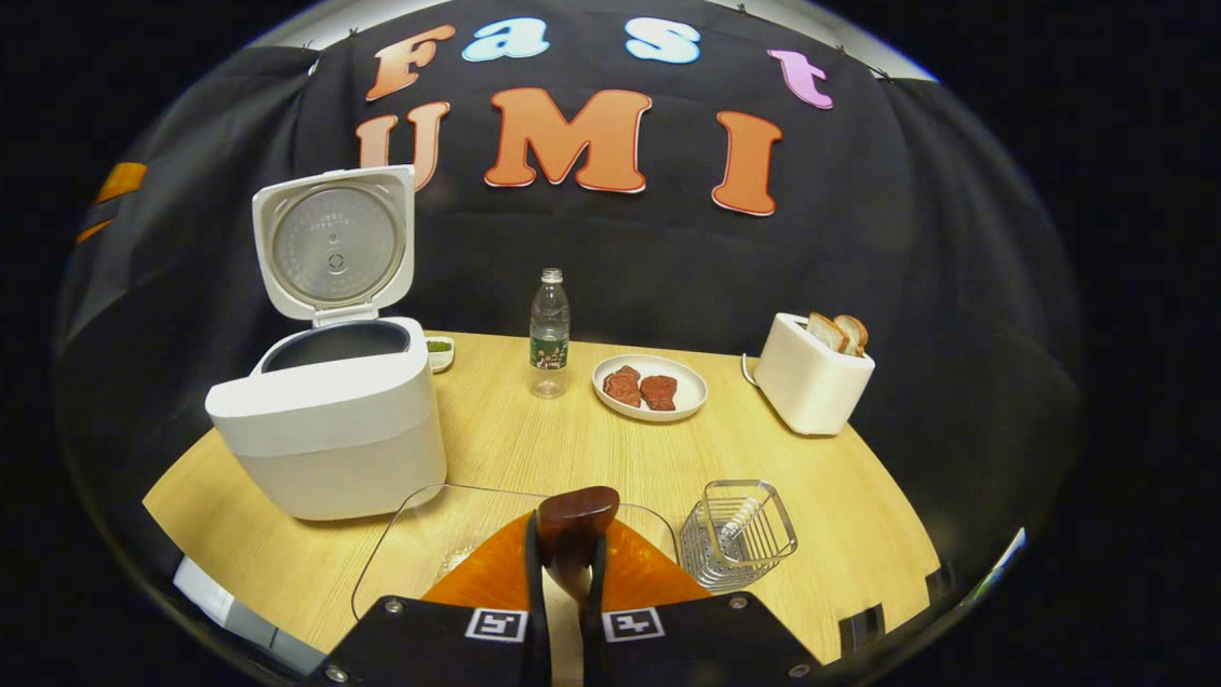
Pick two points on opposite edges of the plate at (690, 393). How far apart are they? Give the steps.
Real span ≈ 20.6 cm
Edges: (592, 375), (705, 400)
Span in the image = √((705 − 592)² + (400 − 375)²) = 116 px
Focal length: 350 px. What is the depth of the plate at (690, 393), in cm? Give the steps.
Distance from the camera = focal length × real span ÷ span in the image = 350 × 20.6 ÷ 116 = 62.2 cm
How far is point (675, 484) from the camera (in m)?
0.38
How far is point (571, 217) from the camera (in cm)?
71.5
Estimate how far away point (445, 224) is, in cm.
75.6
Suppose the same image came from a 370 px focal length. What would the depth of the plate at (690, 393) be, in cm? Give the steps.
Distance from the camera = focal length × real span ÷ span in the image = 370 × 20.6 ÷ 116 = 65.7 cm
